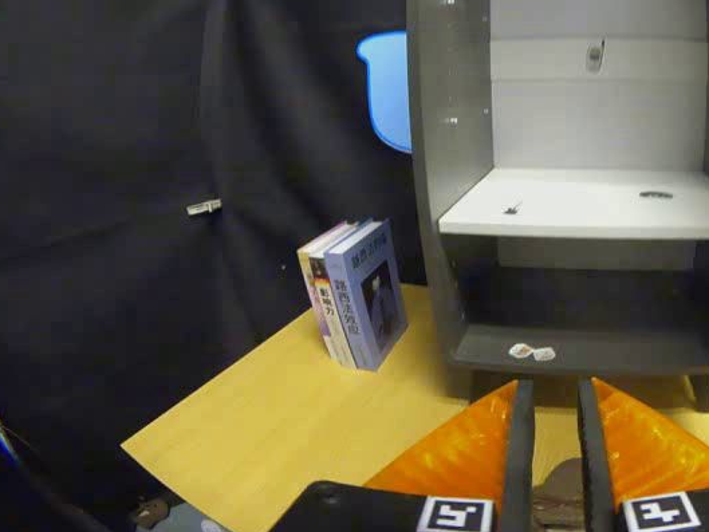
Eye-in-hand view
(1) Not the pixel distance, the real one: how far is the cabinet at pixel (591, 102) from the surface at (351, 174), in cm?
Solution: approx. 52.9 cm
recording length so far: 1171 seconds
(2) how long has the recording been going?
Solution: 1171 seconds
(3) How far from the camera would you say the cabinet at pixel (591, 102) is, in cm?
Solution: approx. 54.2 cm
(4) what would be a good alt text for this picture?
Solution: a robot gripper facing a wooden table with a few standing books beside a grey and white shelf unit.
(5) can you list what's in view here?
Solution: there are some upright books on a light wood table, a grey shelf unit, a black curtain, a blue shape behind the shelf, and a gripper with orange fingers.
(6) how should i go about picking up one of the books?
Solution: grip it gently across the spine and lift it straight up, so the ones next to it don't tip over.
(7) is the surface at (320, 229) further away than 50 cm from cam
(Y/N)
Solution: Y
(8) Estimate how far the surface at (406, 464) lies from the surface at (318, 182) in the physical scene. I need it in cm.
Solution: approx. 91.6 cm
